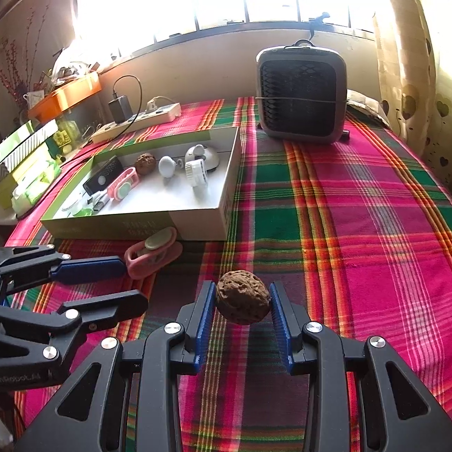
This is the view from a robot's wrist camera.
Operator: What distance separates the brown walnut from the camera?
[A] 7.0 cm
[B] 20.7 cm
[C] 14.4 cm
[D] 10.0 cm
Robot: [D]
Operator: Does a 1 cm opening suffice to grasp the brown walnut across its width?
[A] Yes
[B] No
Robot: [B]
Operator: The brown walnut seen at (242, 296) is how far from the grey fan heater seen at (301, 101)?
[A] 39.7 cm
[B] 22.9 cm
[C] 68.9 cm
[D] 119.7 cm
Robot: [B]
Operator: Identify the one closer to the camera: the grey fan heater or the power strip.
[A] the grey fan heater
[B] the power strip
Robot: [A]
